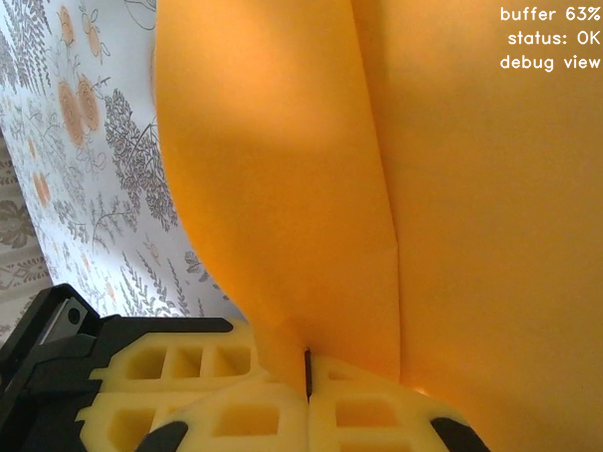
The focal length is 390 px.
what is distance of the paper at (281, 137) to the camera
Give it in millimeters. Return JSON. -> {"estimate_mm": 74}
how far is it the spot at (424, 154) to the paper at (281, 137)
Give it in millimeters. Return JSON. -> {"estimate_mm": 27}
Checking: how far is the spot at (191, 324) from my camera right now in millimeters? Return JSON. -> {"estimate_mm": 121}
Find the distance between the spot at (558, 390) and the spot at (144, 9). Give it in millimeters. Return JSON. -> {"estimate_mm": 161}
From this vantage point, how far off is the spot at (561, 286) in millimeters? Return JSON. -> {"estimate_mm": 62}
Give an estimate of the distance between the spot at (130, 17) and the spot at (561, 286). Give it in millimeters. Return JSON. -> {"estimate_mm": 162}
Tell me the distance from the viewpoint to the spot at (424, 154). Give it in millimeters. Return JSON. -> {"estimate_mm": 73}
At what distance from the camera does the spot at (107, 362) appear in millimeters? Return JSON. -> {"estimate_mm": 108}
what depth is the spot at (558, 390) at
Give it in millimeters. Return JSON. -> {"estimate_mm": 67}
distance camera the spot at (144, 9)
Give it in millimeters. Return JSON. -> {"estimate_mm": 136}
